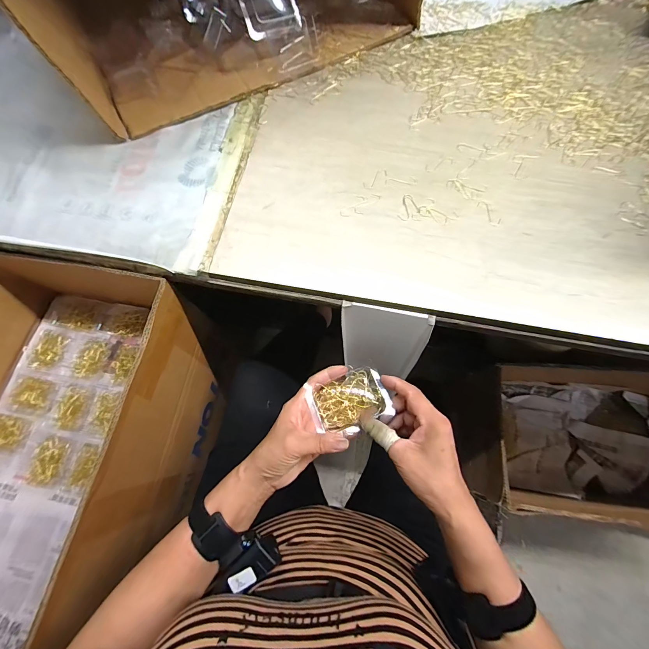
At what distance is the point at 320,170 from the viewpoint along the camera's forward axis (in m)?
0.455

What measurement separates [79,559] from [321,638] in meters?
0.293

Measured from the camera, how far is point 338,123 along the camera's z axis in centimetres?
48.7

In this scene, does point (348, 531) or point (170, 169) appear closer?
point (348, 531)

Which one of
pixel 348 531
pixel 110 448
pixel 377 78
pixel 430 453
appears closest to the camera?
pixel 430 453

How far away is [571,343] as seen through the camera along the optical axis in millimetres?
389

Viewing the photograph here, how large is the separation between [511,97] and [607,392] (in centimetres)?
93.6

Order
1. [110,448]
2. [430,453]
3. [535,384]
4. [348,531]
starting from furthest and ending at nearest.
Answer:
[535,384], [348,531], [110,448], [430,453]

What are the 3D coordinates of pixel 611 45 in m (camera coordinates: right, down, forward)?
(0.483, -0.469, 0.522)

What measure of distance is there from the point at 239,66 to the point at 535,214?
0.529 metres

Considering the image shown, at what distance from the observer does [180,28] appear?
53.0 centimetres

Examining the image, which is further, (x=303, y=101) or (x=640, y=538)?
(x=640, y=538)

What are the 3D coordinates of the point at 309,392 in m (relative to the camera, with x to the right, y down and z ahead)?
(-0.017, 0.080, 0.366)

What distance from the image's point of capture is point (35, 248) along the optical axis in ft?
1.451

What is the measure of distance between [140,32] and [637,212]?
0.792 meters

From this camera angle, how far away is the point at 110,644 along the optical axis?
0.891 ft

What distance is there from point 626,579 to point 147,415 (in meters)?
1.436

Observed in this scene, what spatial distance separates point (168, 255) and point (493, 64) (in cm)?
60.2

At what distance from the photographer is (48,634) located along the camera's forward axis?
0.316 meters

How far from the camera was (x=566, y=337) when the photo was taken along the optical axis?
0.375 metres

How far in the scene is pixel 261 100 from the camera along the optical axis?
20.03 inches

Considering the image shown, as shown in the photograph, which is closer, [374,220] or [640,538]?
[374,220]

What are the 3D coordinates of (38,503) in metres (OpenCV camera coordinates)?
(-0.437, 0.274, 0.474)
